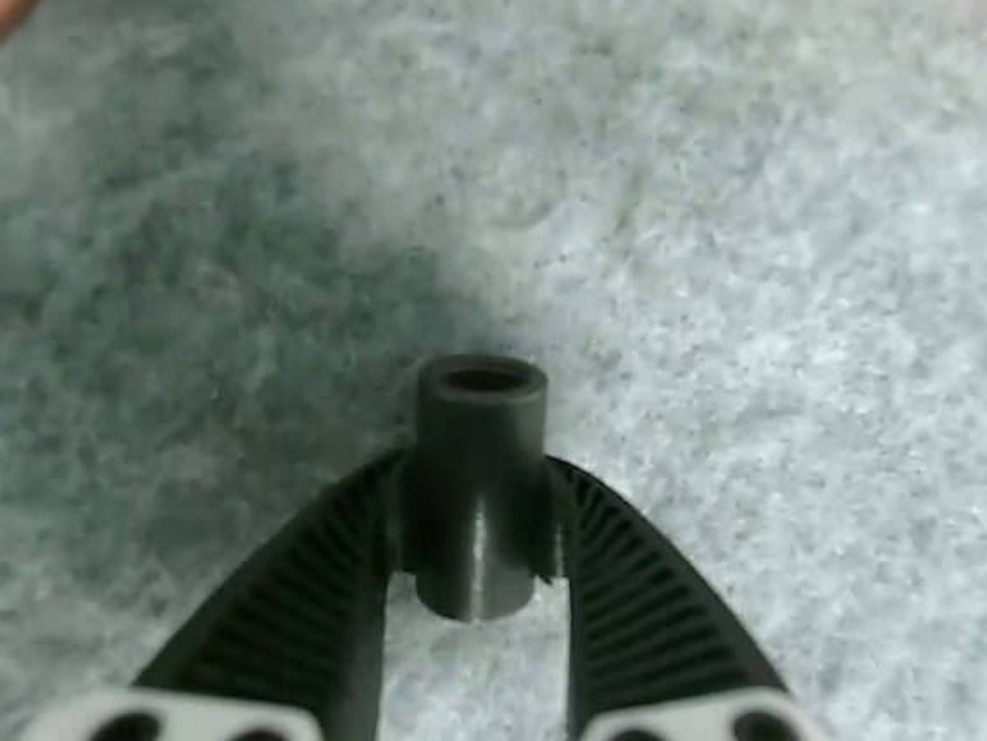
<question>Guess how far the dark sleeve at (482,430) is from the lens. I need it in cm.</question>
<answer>10.2 cm</answer>
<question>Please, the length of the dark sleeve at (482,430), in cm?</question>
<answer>3.7 cm</answer>
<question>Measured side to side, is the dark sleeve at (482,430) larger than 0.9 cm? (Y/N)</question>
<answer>Y</answer>
